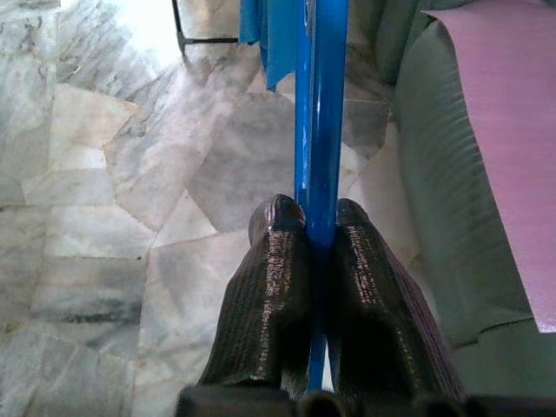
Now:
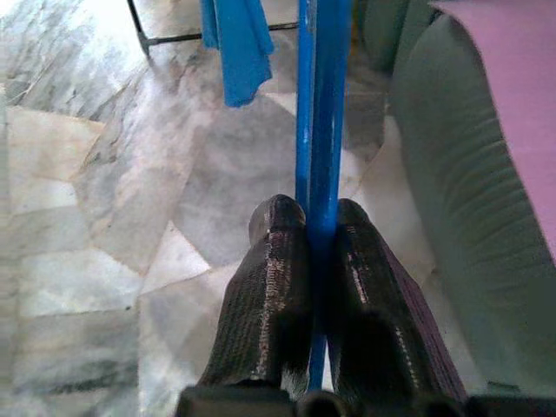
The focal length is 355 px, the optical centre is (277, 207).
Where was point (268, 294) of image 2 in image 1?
on the gripper
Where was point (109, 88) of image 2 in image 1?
[145, 76]
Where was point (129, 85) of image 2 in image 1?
[164, 75]
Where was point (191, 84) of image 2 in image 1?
[218, 80]
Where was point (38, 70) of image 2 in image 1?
[86, 56]
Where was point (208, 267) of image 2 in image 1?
[214, 231]
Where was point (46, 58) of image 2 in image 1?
[95, 47]
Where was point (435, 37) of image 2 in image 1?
[426, 41]
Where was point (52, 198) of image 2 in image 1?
[85, 161]
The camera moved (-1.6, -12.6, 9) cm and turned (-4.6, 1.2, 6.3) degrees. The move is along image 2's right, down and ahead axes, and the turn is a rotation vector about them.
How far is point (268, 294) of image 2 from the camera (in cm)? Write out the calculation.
Match in image 1: it moves with the camera, so can't triangulate
Depth by eye ≈ 5.9 cm
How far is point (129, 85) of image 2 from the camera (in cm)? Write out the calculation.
Match in image 1: (164, 75)
Lens distortion: small
With the camera's turn undone = (164, 75) rotated by (4.6, -1.2, -6.3) degrees = (136, 55)
Parallax in y = 55 - 85 = -30 px
Pixels from centre = 55 - 207 = -152 px
Depth = (focal length · move down - pixels from centre · move ahead) / parallax = (355 · (-12.6) - (-152) · 9) / (-30) = (-4473 - (-1368)) / (-30) = -3105 / (-30) = 103.5 cm
